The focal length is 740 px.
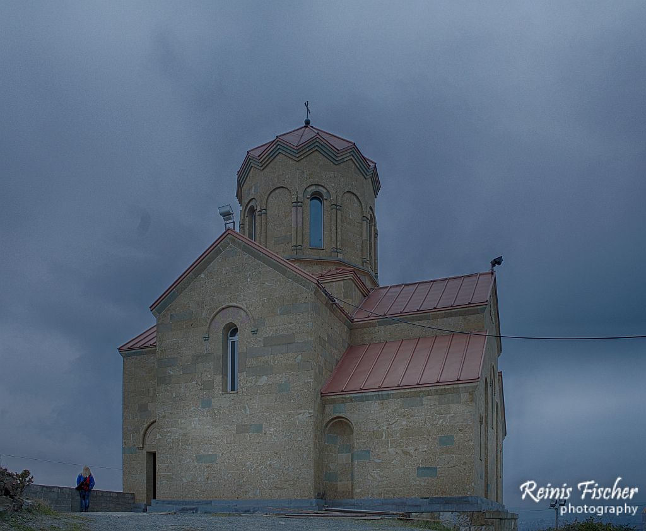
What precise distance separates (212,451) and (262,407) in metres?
1.79

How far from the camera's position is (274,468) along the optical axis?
60.9 feet

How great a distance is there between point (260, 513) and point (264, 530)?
14.8 ft

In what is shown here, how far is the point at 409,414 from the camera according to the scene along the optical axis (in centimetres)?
1827

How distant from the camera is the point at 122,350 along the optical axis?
23750 mm

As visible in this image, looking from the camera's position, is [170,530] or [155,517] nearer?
[170,530]

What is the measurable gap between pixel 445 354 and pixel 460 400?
2.01 metres

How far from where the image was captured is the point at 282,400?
19.0 meters

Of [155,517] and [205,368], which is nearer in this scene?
[155,517]

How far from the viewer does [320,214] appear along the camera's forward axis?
2492 centimetres

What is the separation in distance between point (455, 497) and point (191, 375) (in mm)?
7675

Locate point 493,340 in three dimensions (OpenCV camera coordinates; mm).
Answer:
(5183, 2279, 22672)

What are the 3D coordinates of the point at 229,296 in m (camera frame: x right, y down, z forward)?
(-2.58, 0.84, 20.47)

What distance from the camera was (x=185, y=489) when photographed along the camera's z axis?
1950cm

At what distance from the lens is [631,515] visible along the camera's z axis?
2223 cm

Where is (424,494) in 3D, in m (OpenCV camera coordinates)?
(2.39, 5.40, 17.56)

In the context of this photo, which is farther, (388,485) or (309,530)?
(388,485)

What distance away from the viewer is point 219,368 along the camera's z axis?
19.9m

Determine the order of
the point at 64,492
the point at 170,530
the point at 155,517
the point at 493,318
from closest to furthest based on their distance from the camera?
the point at 170,530, the point at 155,517, the point at 64,492, the point at 493,318

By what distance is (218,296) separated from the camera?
20594mm

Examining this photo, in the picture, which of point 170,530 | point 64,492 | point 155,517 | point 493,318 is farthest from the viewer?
point 493,318

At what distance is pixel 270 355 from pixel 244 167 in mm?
9084

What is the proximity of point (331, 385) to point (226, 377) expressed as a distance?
284cm
